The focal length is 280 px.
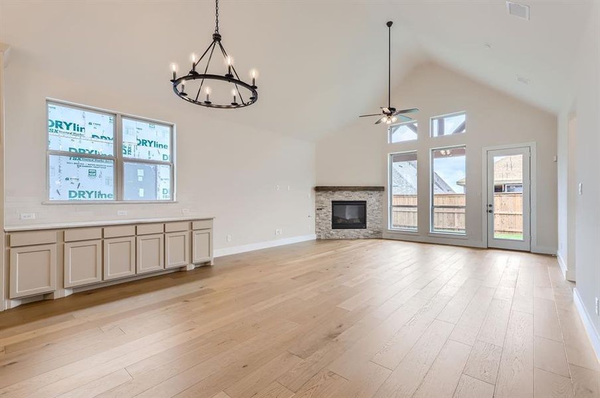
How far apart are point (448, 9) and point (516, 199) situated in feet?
15.1

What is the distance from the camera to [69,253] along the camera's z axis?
11.3ft

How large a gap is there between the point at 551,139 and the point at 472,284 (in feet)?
13.8

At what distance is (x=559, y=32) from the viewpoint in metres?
2.81

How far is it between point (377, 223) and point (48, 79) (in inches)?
301

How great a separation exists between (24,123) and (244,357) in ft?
13.7

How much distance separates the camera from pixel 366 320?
2.73m

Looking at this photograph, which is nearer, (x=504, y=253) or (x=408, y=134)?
(x=504, y=253)

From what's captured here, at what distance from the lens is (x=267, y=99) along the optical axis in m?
5.82

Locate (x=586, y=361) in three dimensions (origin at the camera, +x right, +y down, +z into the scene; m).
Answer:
(2.13, 1.21, 2.04)

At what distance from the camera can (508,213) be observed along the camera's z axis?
6.29m

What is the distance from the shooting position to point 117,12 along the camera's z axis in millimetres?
3469

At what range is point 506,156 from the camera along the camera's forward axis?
6.32 m

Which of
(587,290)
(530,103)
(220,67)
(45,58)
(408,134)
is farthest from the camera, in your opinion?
(408,134)

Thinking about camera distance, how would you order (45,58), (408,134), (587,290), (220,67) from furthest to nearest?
(408,134) > (220,67) > (45,58) > (587,290)

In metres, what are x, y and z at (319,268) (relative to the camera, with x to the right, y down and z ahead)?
(0.34, 1.20, 4.73)

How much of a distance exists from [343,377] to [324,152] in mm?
7087

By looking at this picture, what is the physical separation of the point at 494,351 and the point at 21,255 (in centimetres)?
483

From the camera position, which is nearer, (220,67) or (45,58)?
(45,58)

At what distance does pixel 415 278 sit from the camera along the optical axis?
409cm

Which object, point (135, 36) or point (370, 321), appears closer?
point (370, 321)

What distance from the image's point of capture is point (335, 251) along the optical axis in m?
6.25

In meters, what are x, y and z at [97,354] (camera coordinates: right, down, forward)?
(-1.58, 1.21, 2.14)
